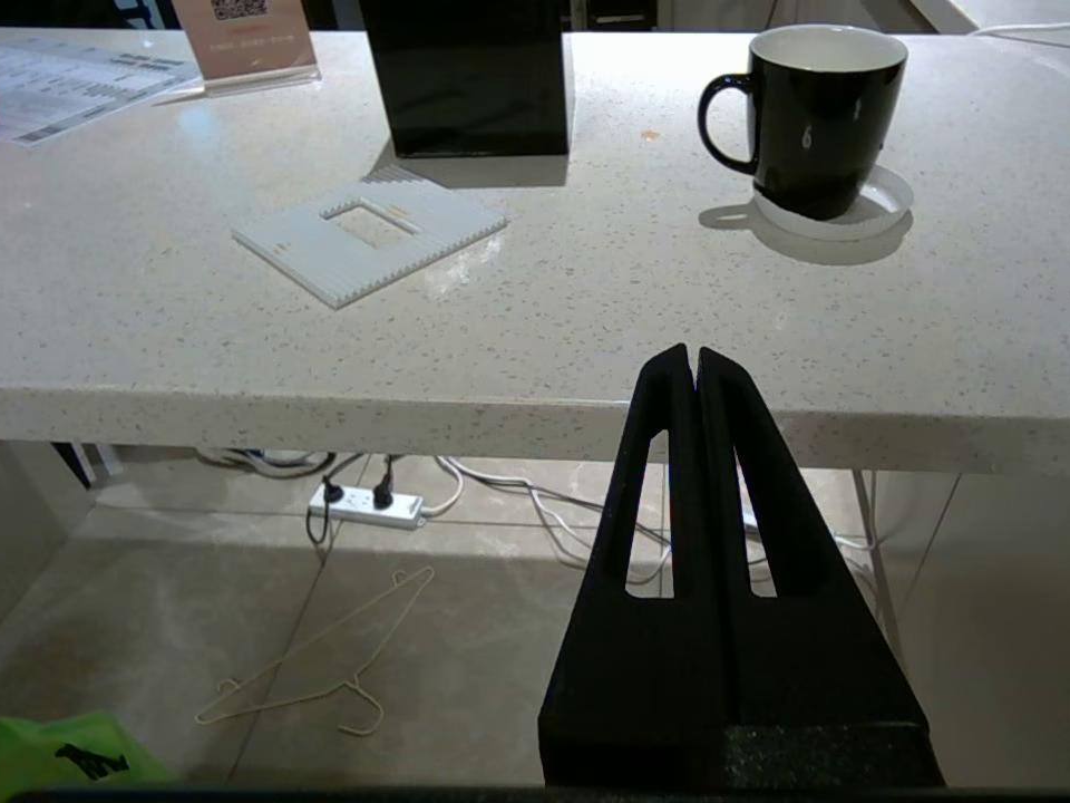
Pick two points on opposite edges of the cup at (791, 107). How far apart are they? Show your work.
True size ≈ 11.1 cm
Edges: (712, 81), (884, 138)
Size in the image = √((884 - 712)² + (138 - 81)²) = 181 px
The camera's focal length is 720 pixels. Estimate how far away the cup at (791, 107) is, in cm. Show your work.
Distance = focal length · true size / size in the image = 720 · 11.1 / 181 = 44.2 cm
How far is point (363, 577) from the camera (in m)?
1.303
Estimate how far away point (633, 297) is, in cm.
41.3
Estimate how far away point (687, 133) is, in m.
0.587
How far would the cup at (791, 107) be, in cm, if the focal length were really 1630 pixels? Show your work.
Distance = focal length · true size / size in the image = 1630 · 11.1 / 181 = 100.0 cm
